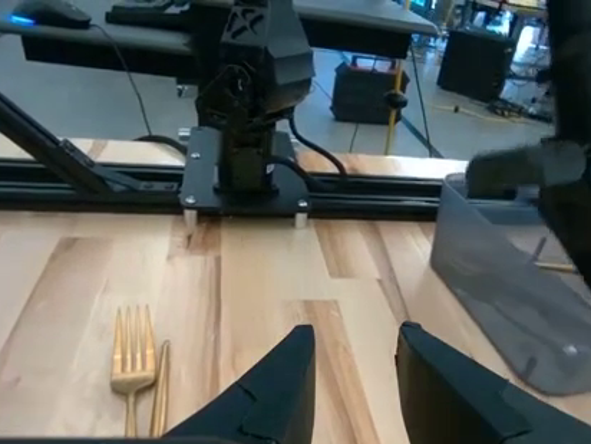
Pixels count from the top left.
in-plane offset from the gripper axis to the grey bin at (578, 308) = right 15 cm, down 7 cm
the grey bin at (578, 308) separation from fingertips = 23 cm
